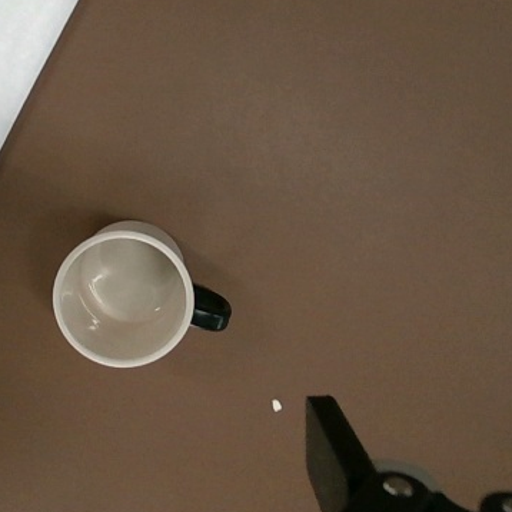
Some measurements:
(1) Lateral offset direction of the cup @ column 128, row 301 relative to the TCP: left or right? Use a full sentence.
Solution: For alignment with the cup @ column 128, row 301, the direction of travel is left.
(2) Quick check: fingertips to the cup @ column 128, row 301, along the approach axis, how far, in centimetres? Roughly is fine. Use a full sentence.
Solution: Measured along the approach axis, the fingertips are short of the cup @ column 128, row 301 by 29 cm.
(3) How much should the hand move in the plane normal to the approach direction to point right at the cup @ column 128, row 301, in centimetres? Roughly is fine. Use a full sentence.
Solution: The in-plane displacement from the gripper axis to the cup @ column 128, row 301 amounts to 3 cm to the left and 5 cm down.
